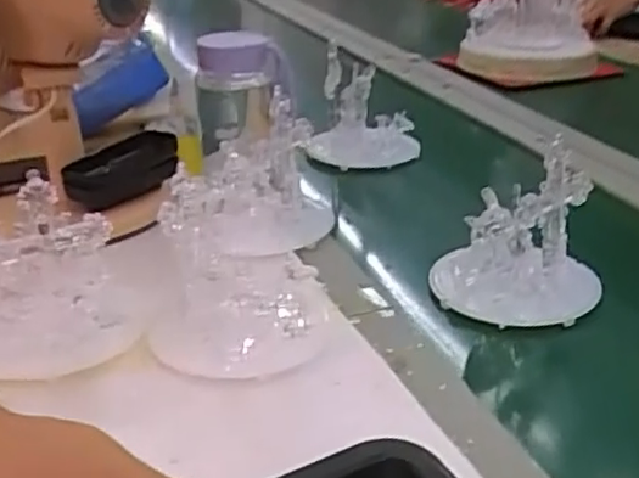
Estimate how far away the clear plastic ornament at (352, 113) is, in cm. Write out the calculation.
Edges: (334, 43), (334, 166)
Actual size ≈ 13.9 cm
Size in pixels = 166 - 43 = 123 px
Focal length ≈ 790 px
Distance from the camera = focal length × actual size / size in pixels = 790 × 13.9 / 123 = 89.3 cm
